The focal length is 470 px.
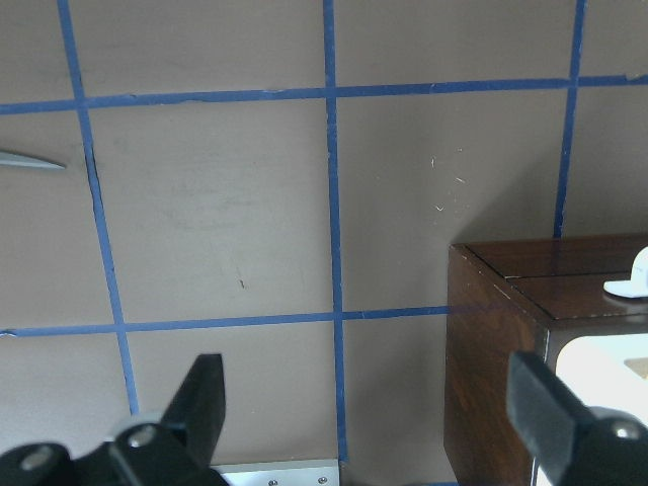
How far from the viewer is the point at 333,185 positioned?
47.7 centimetres

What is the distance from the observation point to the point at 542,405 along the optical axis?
4.40 inches

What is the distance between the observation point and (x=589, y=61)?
1.491ft

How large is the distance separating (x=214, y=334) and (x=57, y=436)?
8.87 inches

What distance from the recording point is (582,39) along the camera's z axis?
44.9 centimetres

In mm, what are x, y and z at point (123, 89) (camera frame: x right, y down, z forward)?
(-196, -142, 442)

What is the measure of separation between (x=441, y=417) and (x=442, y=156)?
0.995ft

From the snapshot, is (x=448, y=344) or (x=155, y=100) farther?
(x=448, y=344)

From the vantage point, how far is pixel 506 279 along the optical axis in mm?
387

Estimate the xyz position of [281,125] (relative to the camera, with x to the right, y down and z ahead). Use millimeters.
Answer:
(-49, -113, 458)

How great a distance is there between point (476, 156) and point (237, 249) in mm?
261

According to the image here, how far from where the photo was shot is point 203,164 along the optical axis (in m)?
0.465

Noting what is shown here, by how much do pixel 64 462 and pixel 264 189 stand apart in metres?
0.397

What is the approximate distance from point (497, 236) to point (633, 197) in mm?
147

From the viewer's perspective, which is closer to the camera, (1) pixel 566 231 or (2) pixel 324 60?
(2) pixel 324 60

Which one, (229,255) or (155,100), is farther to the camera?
(229,255)

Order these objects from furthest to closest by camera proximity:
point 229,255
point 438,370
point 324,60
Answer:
1. point 438,370
2. point 229,255
3. point 324,60

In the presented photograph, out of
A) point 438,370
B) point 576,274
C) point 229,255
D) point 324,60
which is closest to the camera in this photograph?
point 576,274

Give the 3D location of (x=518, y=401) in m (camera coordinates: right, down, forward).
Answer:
(0.049, 0.042, 0.125)

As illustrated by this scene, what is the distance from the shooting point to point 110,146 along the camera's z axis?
1.495 feet

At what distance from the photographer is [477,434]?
433 mm

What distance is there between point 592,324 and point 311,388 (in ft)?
1.059

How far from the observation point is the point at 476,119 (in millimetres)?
465
